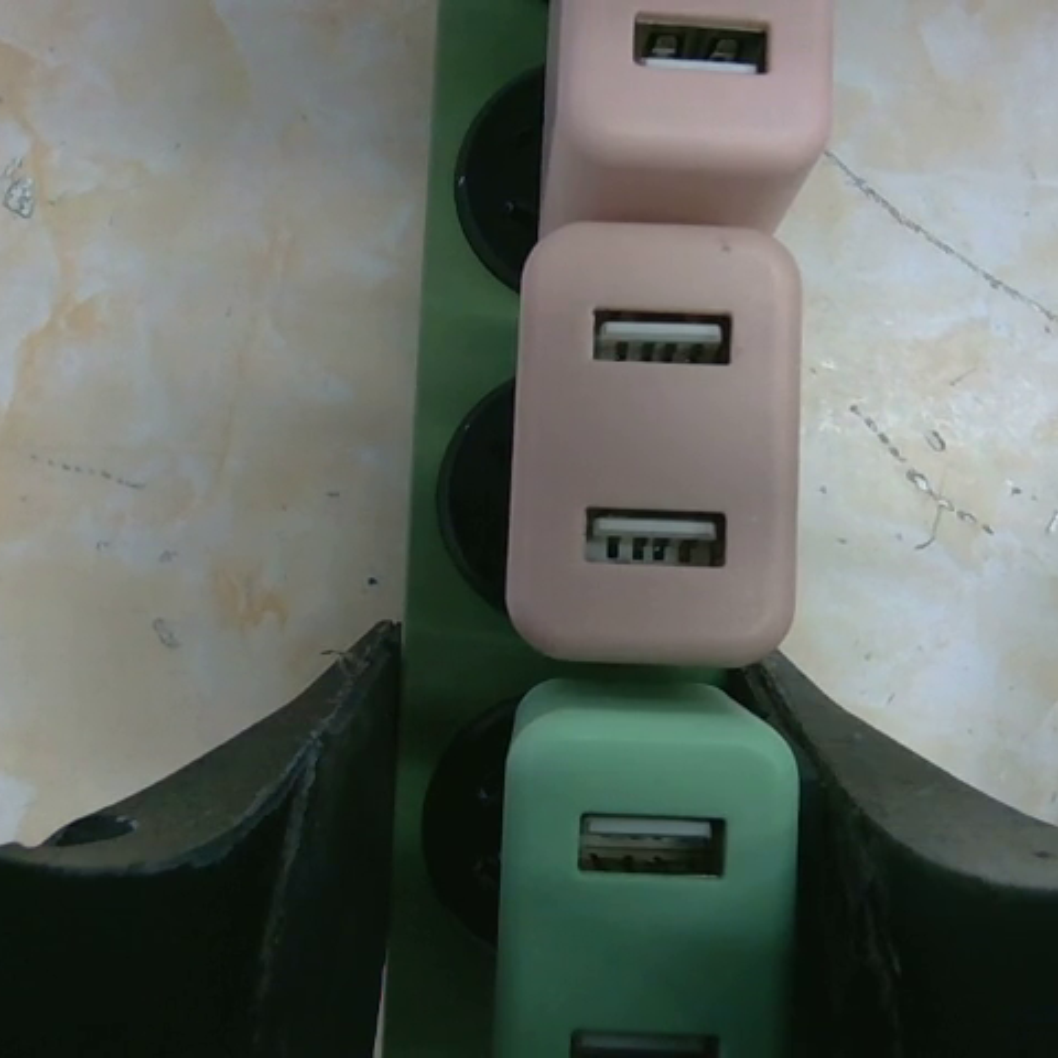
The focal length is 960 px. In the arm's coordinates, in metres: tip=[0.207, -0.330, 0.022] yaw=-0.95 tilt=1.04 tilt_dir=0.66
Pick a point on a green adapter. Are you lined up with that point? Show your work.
Green adapter: at (651, 776)
Spot straight below the gripper: (566, 652)
Gap right in the picture ~ 0.012 m
Gap up in the picture ~ -0.013 m
Picture right, in the arm's axes = (cos(yaw), sin(yaw)) = (cos(-0.95), sin(-0.95)) = (0.582, -0.813)
Picture up, in the arm's axes = (-sin(yaw), cos(yaw)) = (0.813, 0.582)
Move = gap right * picture right + gap up * picture up = 0.012 * (0.582, -0.813) + (-0.013) * (0.813, 0.582) = (-0.004, -0.017) m
Target = tip + move = (0.207, -0.330) + (-0.004, -0.017) = (0.203, -0.347) m
Length of the move = sqrt((-0.004)**2 + (-0.017)**2) = 0.017 m
Lined up (within 0.02 m)? 0.017 < 0.02, so yes
